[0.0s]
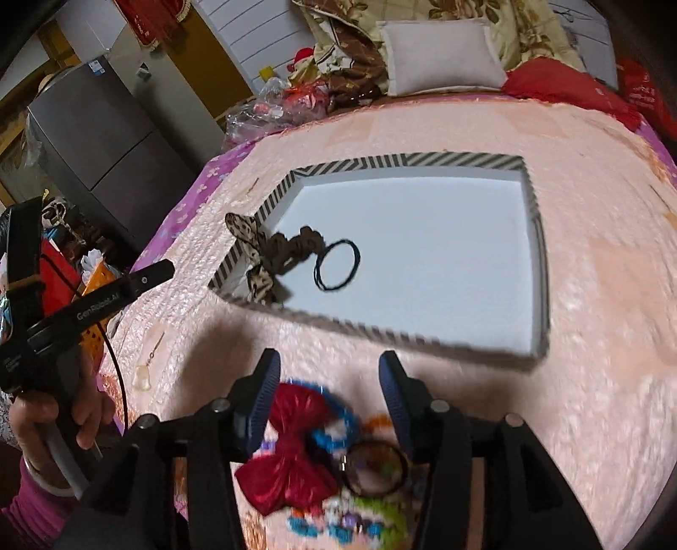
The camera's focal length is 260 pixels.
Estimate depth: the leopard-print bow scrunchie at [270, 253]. about 28.6 cm
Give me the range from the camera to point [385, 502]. about 12.5 cm
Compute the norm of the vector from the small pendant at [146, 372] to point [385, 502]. about 36.3 cm
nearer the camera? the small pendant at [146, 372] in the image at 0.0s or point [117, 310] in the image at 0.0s point [117, 310] in the image at 0.0s
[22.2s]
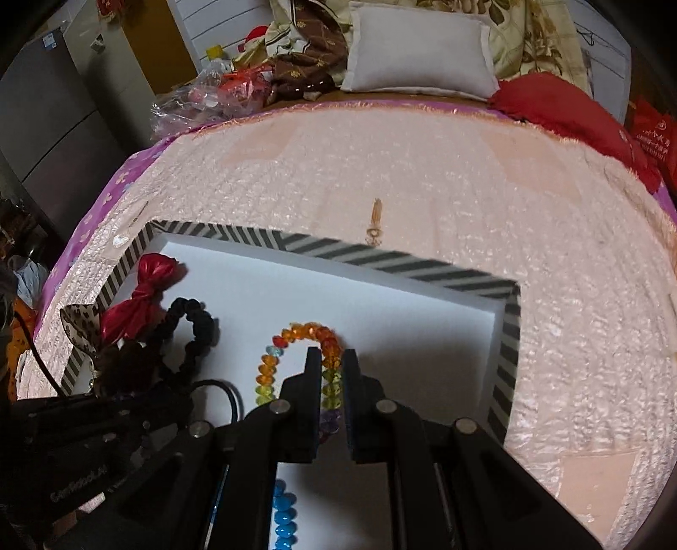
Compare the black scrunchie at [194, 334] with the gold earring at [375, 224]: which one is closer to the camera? the black scrunchie
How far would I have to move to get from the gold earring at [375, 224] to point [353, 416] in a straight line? about 16.0 cm
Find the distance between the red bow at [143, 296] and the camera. about 18.9 cm
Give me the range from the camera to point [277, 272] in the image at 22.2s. about 18.6 cm
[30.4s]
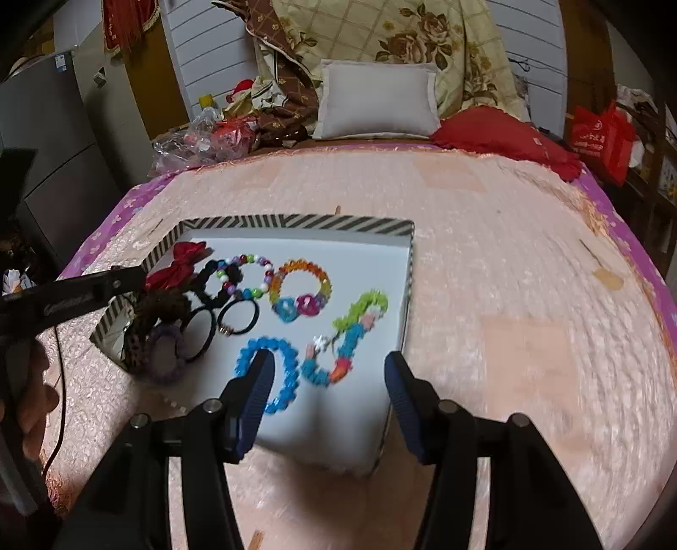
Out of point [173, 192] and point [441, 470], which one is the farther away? point [173, 192]
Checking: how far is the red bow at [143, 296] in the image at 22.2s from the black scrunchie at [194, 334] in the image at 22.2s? about 7.7 cm
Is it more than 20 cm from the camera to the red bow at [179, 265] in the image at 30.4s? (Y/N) Y
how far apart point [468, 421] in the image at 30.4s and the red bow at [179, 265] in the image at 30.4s about 32.3 cm
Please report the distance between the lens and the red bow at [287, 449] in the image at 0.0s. about 15.2 cm
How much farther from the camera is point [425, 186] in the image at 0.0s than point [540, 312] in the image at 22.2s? 14.6 cm
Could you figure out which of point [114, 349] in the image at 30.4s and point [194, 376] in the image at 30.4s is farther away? point [114, 349] in the image at 30.4s
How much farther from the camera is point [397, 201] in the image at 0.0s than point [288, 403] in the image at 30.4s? 10.4 cm
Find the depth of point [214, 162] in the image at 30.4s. about 74.7 cm
